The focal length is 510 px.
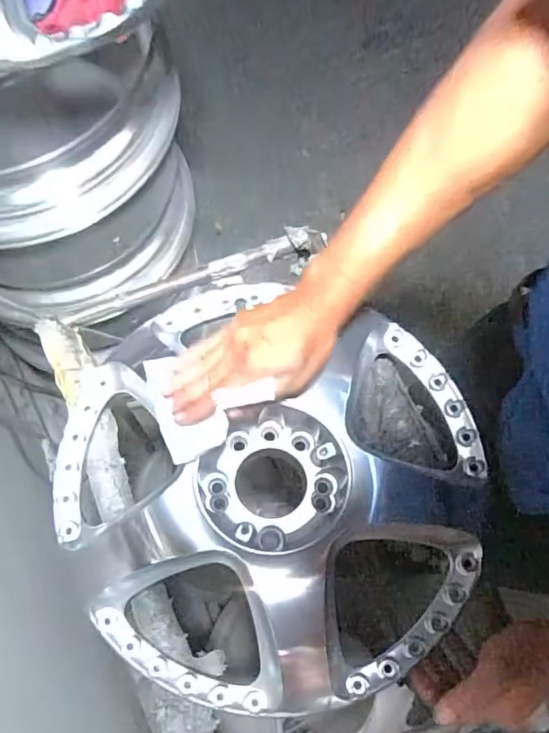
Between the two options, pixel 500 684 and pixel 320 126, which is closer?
pixel 500 684

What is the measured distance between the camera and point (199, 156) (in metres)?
1.490

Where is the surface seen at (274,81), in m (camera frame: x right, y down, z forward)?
(-0.008, -0.687, 1.471)

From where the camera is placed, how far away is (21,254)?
0.801 meters

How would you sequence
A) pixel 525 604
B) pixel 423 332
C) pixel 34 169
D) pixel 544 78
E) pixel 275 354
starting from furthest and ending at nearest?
pixel 423 332
pixel 34 169
pixel 525 604
pixel 275 354
pixel 544 78

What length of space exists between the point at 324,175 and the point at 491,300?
0.591 metres

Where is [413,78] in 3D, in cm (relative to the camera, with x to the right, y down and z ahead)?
(35.8, -72.1, 155.1)

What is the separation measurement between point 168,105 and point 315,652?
2.470 feet

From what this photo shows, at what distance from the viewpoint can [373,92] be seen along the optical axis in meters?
1.540

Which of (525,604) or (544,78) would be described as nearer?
(544,78)

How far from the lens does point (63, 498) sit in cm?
49.2

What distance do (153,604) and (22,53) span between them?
0.521 meters

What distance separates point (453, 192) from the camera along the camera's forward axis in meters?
0.421

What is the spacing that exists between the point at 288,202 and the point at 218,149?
249 millimetres

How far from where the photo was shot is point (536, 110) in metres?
0.389

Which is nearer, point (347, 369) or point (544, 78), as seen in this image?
point (544, 78)

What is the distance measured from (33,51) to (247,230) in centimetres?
103.6

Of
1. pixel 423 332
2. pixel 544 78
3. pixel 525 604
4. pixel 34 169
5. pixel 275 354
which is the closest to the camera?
pixel 544 78

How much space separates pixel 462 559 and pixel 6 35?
63.2 cm

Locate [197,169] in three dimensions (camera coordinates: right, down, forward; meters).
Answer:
(-0.216, -0.502, 1.503)

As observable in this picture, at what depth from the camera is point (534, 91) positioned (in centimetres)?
38.2

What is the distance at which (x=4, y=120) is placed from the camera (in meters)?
0.621

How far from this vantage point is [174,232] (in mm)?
987
